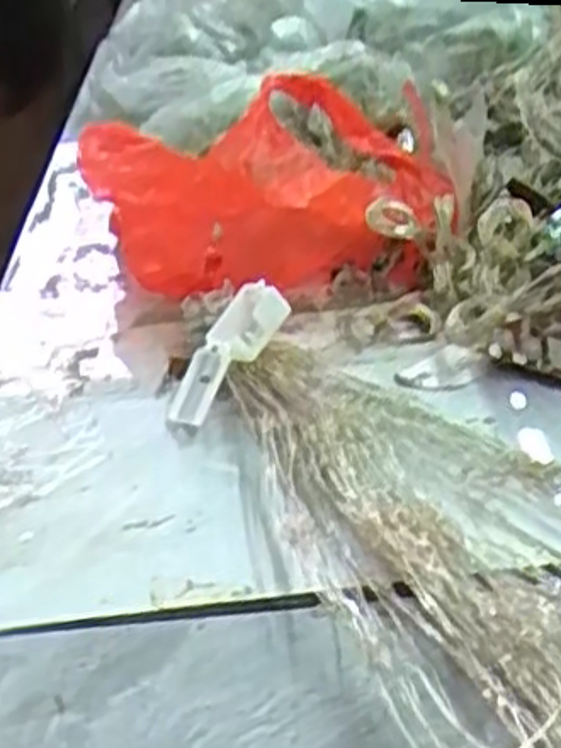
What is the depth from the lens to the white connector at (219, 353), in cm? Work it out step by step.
Opposite edges: (275, 286), (172, 424)
Actual size across the view ≈ 5.9 cm
Size in the image = sqrt((275 - 172)^2 + (424 - 286)^2) = 172 px
Focal length ≈ 1080 px
Distance from the camera = focal length * actual size / size in the image = 1080 * 5.9 / 172 = 37.0 cm
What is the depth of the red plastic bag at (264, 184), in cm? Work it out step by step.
Opposite edges: (110, 228), (430, 141)
Actual size across the view ≈ 13.6 cm
Size in the image = sqrt((430 - 110)^2 + (228 - 141)^2) = 332 px
Distance from the camera = focal length * actual size / size in the image = 1080 * 13.6 / 332 = 44.2 cm
